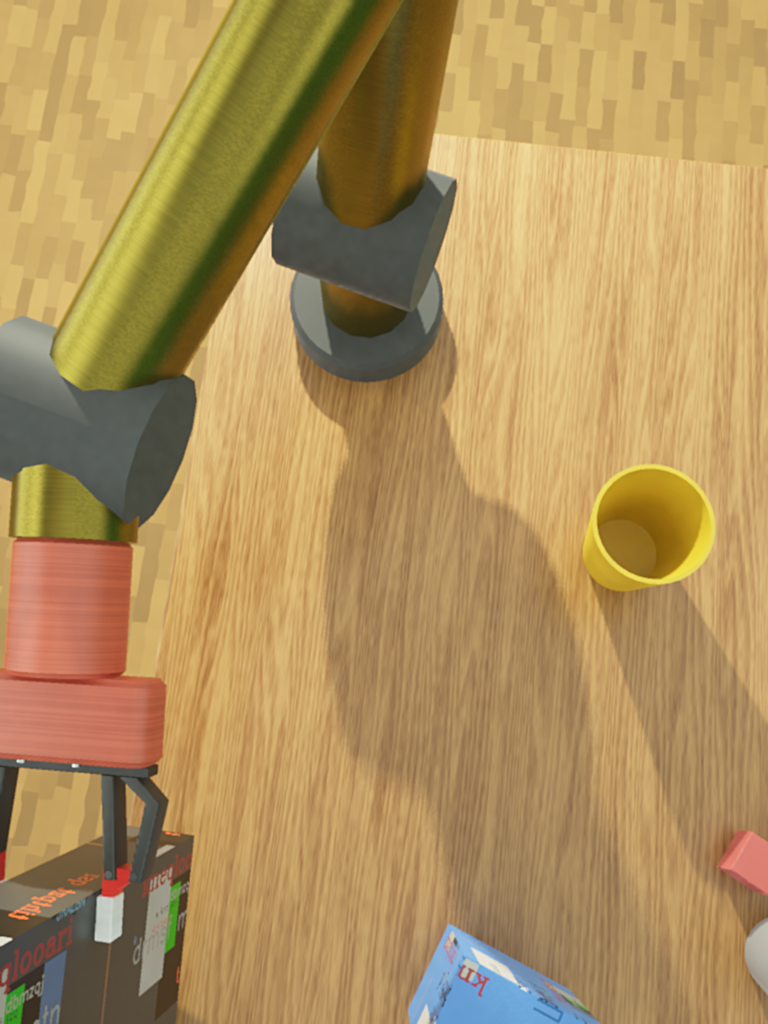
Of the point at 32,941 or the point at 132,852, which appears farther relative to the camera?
the point at 132,852

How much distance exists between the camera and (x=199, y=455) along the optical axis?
876 mm

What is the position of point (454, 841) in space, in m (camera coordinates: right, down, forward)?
(0.053, 0.247, 0.803)

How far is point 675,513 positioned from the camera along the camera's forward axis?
80.5cm

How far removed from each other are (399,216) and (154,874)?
1.490 ft

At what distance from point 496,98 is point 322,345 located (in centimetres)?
120.5

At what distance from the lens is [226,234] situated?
567 mm

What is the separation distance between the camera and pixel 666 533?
83.1 centimetres

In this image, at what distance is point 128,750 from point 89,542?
0.387 ft

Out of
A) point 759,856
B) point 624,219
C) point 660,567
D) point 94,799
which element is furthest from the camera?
point 94,799

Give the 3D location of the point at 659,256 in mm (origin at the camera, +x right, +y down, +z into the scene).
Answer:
(237, -220, 922)

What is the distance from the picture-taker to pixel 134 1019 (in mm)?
669

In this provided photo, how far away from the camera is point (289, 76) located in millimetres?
534

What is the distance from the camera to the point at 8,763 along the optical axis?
62.1cm

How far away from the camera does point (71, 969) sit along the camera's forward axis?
581 mm

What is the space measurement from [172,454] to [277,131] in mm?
206

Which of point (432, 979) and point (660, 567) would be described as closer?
point (432, 979)
